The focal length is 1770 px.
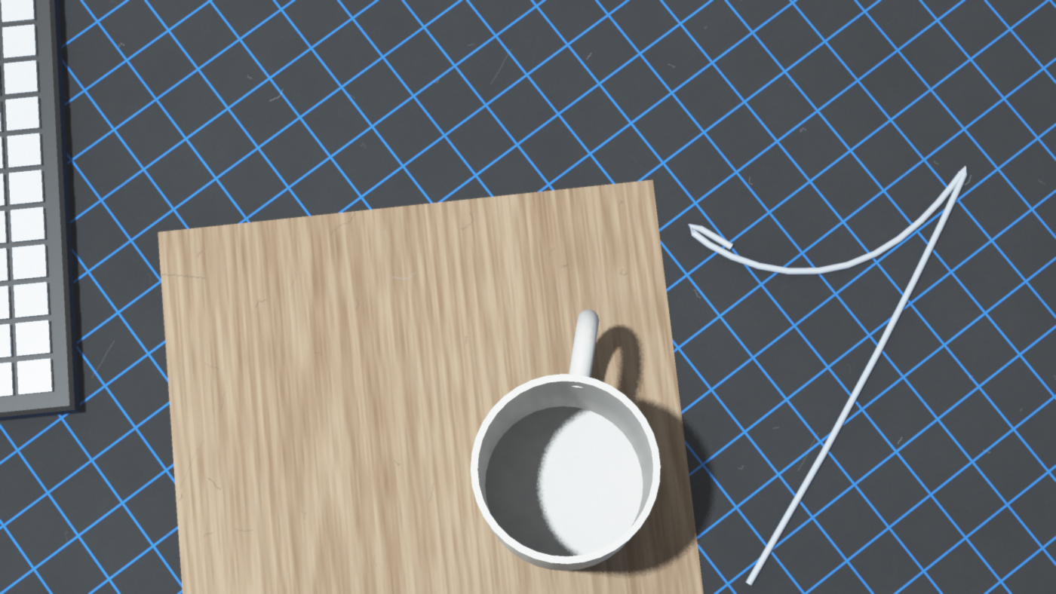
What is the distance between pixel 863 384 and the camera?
0.866 meters

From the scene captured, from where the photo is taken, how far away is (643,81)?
899mm

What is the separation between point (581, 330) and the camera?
0.795 m

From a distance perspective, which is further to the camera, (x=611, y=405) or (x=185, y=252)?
(x=185, y=252)

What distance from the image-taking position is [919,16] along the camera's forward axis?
0.904 metres

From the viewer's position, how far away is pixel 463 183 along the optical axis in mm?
891

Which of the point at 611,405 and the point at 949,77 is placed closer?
the point at 611,405

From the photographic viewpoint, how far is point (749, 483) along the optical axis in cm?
86.1

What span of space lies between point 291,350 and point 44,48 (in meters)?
0.198

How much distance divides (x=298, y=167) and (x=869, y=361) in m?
0.301

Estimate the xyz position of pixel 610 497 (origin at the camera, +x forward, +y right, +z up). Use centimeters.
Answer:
(85.6, 4.0, -9.7)

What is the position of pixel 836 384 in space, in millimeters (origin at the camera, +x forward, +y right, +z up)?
(869, 152, -43)

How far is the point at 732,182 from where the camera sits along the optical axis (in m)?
0.889

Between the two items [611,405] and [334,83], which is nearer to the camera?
[611,405]

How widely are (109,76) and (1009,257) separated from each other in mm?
463

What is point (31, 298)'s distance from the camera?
0.865m

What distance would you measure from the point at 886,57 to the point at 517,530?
304 millimetres
